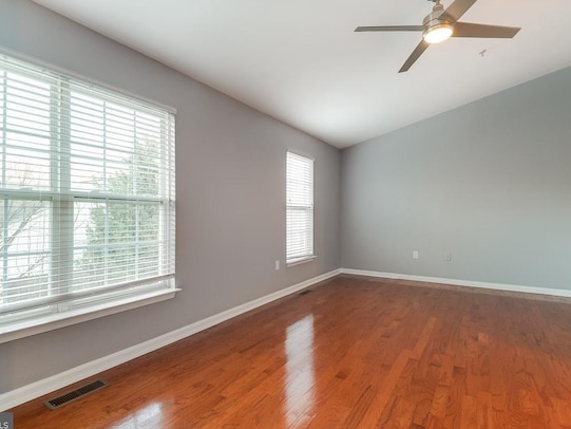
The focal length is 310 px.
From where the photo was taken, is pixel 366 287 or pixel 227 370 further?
pixel 366 287

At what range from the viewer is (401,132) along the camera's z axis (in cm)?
546

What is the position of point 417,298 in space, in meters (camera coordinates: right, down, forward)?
(1.77, 1.13, 4.25)

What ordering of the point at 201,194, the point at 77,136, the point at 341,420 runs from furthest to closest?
the point at 201,194, the point at 77,136, the point at 341,420

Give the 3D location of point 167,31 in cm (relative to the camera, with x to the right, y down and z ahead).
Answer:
(-86, -133, 221)

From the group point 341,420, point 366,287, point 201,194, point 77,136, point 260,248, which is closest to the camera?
point 341,420

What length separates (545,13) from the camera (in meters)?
2.90

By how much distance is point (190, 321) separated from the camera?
2900 mm

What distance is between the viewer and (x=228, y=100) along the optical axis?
3.36 meters

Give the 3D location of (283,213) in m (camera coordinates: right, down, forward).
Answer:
(-0.04, -0.01, 4.31)

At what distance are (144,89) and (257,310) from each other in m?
2.59

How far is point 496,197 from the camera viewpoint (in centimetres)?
477

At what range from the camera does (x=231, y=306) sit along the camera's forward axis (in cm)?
340

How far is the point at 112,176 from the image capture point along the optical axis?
2.29 meters

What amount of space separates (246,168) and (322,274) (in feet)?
8.51

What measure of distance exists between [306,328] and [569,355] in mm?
2148

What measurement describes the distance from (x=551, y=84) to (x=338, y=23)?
394 cm

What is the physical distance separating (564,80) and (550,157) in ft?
3.52

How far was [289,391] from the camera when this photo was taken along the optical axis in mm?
2000

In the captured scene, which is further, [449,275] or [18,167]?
[449,275]

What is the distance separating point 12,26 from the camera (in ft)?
5.79

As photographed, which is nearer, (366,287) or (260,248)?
(260,248)

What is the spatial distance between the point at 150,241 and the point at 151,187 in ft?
1.48
